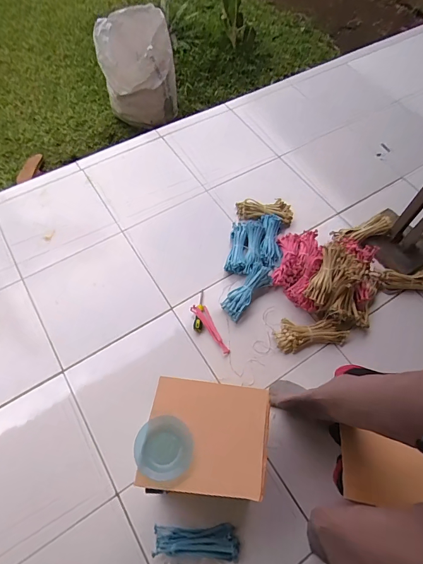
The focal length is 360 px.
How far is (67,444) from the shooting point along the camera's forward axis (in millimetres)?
1032

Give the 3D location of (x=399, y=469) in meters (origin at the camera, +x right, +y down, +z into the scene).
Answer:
(0.448, 0.445, 0.850)

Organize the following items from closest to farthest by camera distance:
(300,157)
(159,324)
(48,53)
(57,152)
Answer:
(159,324)
(300,157)
(57,152)
(48,53)

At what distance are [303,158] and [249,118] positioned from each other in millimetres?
368

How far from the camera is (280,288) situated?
1220 mm

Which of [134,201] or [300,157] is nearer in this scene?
[134,201]

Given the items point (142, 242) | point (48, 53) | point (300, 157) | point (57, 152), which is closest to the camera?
point (142, 242)

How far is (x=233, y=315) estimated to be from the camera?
1185 millimetres

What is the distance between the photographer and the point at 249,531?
3.079 feet

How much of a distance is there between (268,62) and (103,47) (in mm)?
1083

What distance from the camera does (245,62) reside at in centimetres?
207.2

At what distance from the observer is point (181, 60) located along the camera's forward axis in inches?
78.64

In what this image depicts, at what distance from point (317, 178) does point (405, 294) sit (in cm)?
72.1

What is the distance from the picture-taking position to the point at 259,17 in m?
2.33

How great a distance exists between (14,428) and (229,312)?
70.4 centimetres

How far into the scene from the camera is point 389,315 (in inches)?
46.77

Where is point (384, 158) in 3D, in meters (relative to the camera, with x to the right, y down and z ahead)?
(0.762, -0.545, 1.539)

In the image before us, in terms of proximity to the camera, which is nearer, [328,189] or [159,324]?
[159,324]

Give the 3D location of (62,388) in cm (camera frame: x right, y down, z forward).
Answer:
(-44.8, 32.1, 109.8)

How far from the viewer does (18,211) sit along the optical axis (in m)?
1.36

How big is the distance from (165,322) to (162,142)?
80.9 centimetres

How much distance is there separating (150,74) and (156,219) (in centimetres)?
72.7

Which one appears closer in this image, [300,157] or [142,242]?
[142,242]
